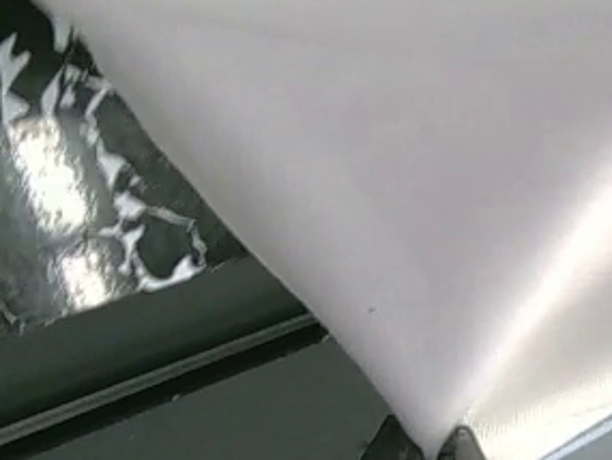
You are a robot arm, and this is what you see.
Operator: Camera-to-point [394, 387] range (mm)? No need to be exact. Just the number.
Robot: 138
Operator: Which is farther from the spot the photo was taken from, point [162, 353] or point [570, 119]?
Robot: point [162, 353]
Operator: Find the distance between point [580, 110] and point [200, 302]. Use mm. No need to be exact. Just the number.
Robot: 164
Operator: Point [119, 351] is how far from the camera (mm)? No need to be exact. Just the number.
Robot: 294
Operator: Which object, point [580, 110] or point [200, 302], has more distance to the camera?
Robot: point [200, 302]
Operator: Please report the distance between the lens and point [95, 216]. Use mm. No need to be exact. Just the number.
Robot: 274
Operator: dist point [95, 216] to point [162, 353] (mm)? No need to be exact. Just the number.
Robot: 57
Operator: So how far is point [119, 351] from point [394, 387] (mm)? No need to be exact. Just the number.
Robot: 174
